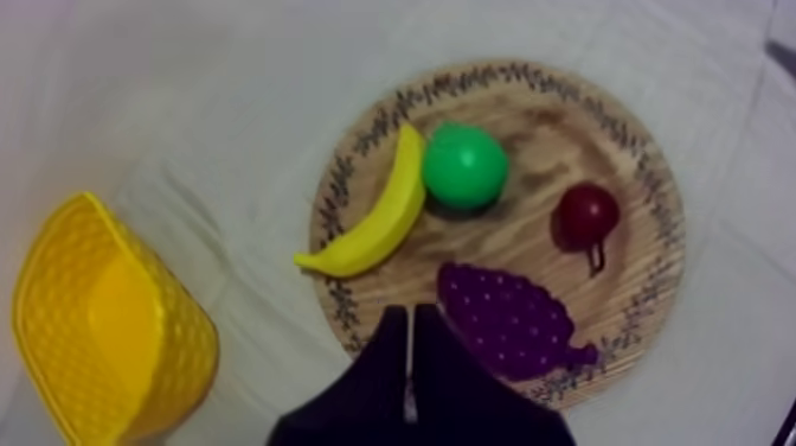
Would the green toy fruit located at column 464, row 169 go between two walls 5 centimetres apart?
No

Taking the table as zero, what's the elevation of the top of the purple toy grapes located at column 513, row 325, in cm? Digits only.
5

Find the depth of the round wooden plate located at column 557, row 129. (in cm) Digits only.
39

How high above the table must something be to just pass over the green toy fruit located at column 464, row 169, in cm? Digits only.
6

